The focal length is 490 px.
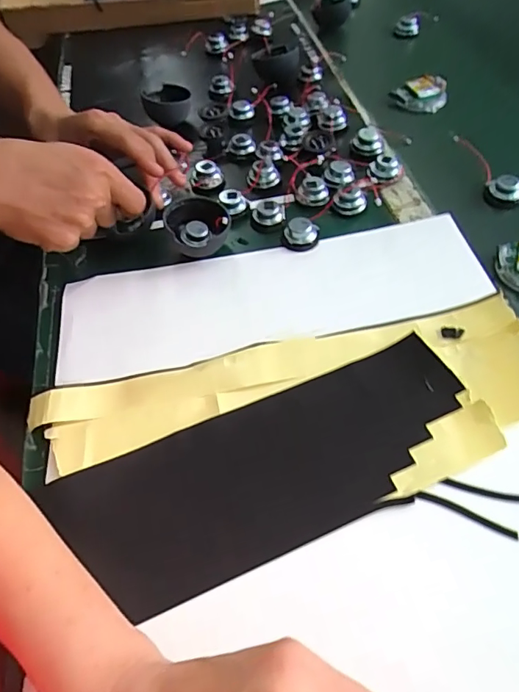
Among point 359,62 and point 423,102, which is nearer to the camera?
point 423,102

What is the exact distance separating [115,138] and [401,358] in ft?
1.094

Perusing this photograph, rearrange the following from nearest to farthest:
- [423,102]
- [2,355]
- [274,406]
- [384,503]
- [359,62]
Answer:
1. [384,503]
2. [274,406]
3. [423,102]
4. [2,355]
5. [359,62]

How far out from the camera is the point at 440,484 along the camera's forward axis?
319 millimetres

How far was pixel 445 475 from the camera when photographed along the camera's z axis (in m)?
0.319

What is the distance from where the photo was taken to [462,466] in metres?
0.323

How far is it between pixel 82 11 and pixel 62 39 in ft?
0.221

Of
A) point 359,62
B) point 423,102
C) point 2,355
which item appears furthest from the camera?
point 359,62

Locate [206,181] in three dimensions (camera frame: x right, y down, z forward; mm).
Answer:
(-57, -178, 527)

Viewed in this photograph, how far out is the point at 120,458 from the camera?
0.349 meters

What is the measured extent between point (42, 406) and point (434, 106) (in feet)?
1.897

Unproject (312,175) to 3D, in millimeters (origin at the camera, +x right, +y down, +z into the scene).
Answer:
(56, -179, 512)

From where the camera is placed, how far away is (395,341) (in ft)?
1.281

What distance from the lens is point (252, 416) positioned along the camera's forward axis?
1.191ft

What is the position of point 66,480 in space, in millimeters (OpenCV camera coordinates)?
(-135, 94, 341)

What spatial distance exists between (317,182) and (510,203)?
19.9 centimetres

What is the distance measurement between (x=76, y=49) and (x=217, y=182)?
456mm

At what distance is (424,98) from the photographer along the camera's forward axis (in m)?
0.626

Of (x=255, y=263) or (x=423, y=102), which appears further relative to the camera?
(x=423, y=102)

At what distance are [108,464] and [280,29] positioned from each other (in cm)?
75.7

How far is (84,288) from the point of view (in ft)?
1.485

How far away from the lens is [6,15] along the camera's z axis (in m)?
0.818

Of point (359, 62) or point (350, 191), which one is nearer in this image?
point (350, 191)
